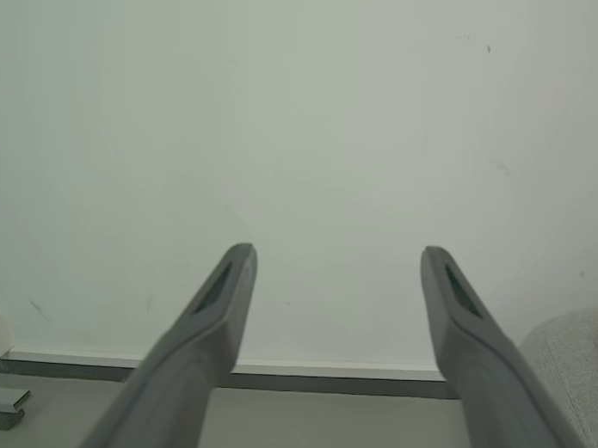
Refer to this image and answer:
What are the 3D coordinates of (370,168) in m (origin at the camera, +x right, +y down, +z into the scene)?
(0.108, -0.084, 0.624)

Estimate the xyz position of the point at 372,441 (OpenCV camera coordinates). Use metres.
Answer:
(0.122, 0.366, 0.684)

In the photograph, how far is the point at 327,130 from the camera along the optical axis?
621mm

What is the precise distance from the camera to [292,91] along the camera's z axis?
61.5 centimetres

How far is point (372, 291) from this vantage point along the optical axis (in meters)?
0.697

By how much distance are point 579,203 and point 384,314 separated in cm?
35.0

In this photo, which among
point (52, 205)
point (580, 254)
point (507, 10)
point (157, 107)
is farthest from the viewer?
point (52, 205)

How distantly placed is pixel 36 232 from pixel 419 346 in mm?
738

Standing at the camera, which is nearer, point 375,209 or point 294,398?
point 375,209

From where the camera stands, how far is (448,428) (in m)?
0.681

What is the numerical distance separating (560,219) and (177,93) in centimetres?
60.4

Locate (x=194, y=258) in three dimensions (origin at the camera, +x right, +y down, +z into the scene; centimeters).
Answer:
(-18.2, 6.1, 76.2)

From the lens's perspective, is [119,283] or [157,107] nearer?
[157,107]

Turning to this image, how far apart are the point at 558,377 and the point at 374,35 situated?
46.4cm

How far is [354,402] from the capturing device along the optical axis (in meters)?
0.767

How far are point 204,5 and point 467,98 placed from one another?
0.390 meters

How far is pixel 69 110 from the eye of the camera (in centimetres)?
72.2

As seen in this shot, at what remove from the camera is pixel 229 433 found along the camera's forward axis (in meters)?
0.753

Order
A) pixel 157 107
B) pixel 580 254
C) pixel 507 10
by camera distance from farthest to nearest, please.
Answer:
pixel 157 107, pixel 580 254, pixel 507 10

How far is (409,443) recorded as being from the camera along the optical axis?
0.668 metres

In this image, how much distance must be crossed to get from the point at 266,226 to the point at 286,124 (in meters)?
0.172

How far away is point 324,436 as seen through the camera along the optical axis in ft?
2.331
